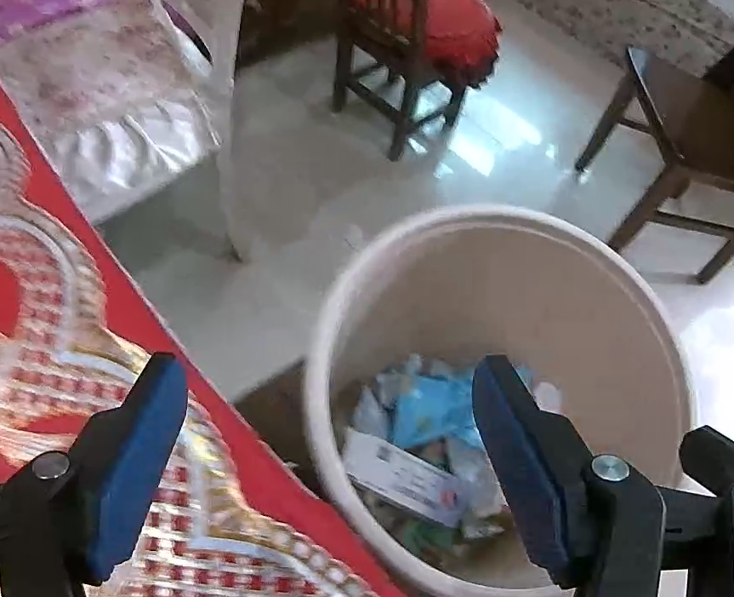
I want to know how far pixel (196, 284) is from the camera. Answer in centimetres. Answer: 112.9cm.
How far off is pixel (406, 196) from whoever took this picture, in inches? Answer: 53.9in.
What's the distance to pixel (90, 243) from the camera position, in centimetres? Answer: 26.1cm.
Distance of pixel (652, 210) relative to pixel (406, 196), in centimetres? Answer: 64.2cm.
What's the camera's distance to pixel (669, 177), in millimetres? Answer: 1013mm.
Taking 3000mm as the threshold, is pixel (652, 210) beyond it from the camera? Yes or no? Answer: No.
